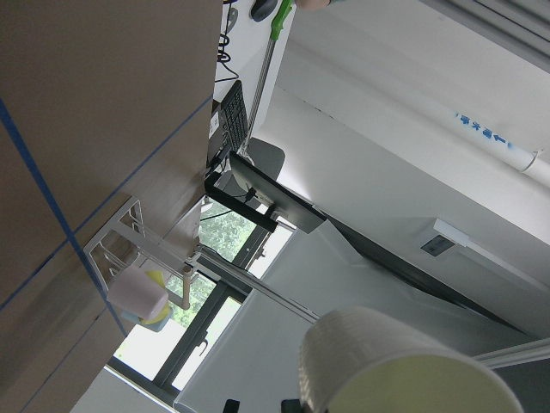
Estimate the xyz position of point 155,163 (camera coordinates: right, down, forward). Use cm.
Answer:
(-22.6, -8.6, 75.5)

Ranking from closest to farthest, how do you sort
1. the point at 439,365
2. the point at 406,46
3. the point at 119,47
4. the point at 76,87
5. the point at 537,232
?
1. the point at 439,365
2. the point at 76,87
3. the point at 119,47
4. the point at 537,232
5. the point at 406,46

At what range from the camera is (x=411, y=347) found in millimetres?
163

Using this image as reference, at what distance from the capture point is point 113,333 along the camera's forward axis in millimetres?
1134

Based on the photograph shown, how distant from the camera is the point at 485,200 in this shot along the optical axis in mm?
2328

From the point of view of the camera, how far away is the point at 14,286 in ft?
1.802

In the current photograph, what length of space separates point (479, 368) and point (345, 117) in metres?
2.341

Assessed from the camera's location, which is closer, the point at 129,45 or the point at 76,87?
the point at 76,87

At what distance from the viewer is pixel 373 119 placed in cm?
244.2

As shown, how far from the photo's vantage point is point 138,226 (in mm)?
827

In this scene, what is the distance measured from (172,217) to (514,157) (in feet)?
7.098

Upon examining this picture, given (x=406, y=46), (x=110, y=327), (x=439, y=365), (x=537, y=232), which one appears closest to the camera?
(x=439, y=365)

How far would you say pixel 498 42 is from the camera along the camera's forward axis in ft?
1.523

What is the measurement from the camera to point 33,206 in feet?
1.624

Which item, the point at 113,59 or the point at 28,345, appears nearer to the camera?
the point at 113,59

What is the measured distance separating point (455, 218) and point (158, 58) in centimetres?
233.8

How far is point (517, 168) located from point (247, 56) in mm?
1956

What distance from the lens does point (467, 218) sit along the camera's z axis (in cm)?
244.7

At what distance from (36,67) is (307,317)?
4.084 ft

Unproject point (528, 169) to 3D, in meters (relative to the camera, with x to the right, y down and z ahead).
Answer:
(1.502, -0.236, 2.360)

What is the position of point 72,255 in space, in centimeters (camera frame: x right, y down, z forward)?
(-33.3, 7.6, 65.6)

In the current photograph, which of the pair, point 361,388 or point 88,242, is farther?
point 88,242

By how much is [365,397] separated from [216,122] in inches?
36.71
